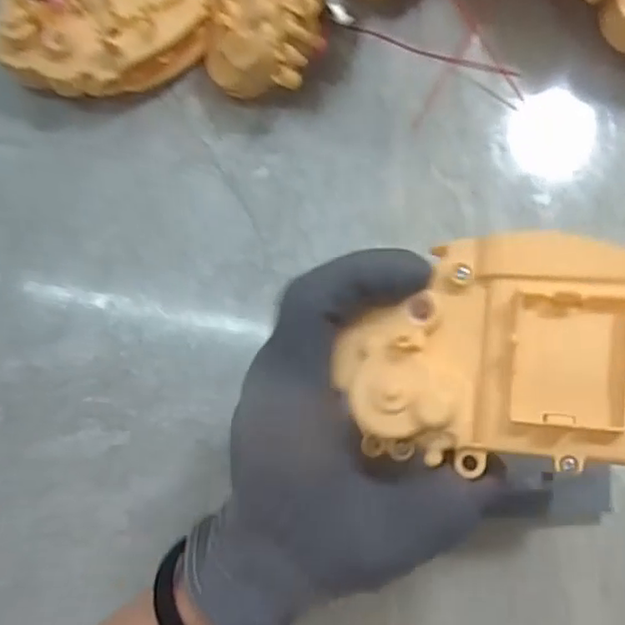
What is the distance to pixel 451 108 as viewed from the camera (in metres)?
0.341

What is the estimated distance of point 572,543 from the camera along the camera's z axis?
0.300 m

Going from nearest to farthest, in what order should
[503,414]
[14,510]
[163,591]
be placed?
1. [503,414]
2. [163,591]
3. [14,510]

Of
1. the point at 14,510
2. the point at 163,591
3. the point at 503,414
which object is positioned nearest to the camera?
the point at 503,414

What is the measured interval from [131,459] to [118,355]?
0.053 m

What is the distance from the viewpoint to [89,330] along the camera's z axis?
0.334 m

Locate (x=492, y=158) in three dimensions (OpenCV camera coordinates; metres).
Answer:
(0.097, -0.082, 0.339)

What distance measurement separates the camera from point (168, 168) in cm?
34.5

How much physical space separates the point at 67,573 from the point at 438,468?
0.706 ft

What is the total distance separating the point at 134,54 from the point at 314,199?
109 mm

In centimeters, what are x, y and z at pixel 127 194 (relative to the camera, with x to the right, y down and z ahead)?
(-9.6, -6.1, 34.2)

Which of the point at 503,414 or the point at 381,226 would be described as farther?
the point at 381,226

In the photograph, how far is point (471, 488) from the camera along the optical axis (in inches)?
7.26

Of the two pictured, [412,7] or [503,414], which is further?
[412,7]

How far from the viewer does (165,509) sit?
1.045 ft

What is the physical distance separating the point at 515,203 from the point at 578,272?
0.514 feet

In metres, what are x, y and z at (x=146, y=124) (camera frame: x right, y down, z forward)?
(-0.087, -0.099, 0.350)

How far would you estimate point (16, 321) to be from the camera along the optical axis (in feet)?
1.096

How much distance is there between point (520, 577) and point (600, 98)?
0.841 feet

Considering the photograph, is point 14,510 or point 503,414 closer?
point 503,414

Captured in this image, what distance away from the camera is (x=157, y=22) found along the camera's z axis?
32.0cm

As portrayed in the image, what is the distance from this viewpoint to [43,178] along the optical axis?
35.2cm

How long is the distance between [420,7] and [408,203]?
10.9 cm
